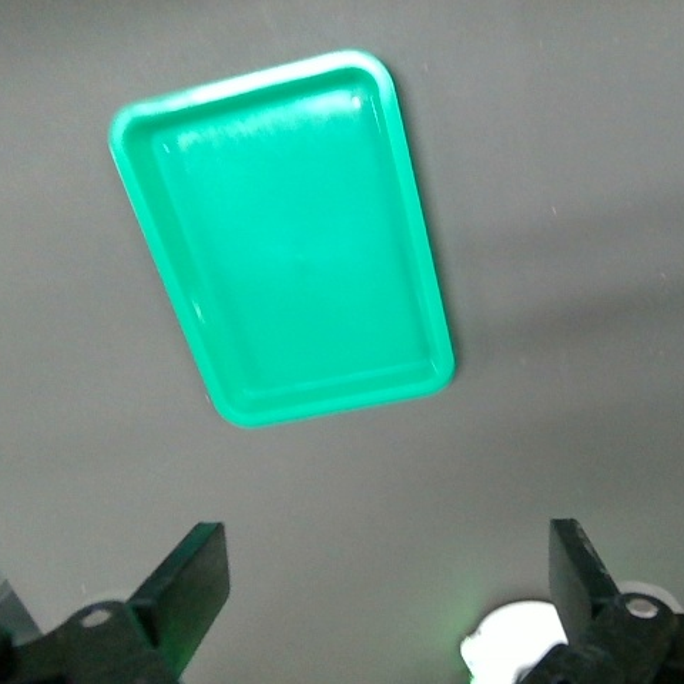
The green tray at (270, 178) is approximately 26.0 cm in width.
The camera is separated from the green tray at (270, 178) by 52.9 cm.
